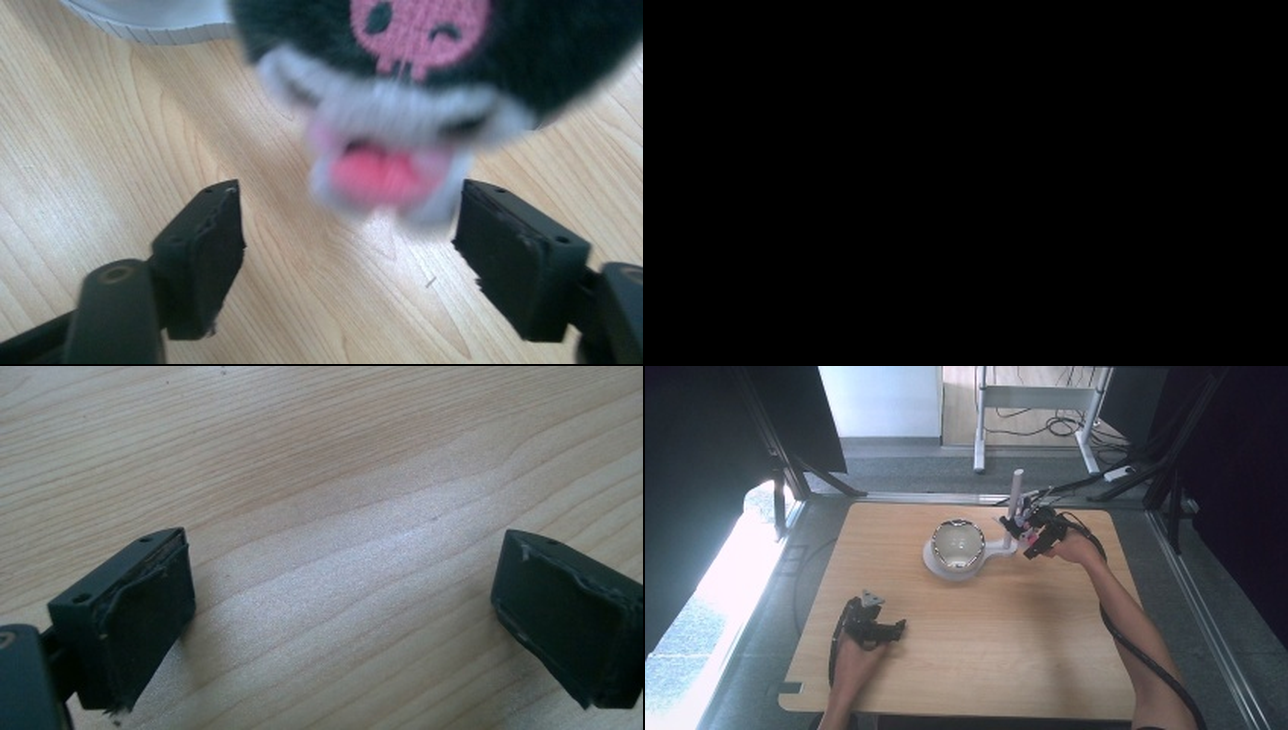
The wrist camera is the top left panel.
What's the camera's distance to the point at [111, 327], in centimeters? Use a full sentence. The camera is separated from the point at [111, 327] by 5.2cm.
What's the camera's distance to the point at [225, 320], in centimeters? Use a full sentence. The camera is separated from the point at [225, 320] by 17.9cm.
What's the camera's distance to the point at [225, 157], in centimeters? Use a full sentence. The camera is separated from the point at [225, 157] by 18.6cm.
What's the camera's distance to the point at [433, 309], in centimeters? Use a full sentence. The camera is separated from the point at [433, 309] by 18.9cm.
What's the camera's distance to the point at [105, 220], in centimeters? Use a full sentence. The camera is separated from the point at [105, 220] by 17.8cm.
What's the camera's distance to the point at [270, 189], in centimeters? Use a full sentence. The camera is separated from the point at [270, 189] by 18.6cm.
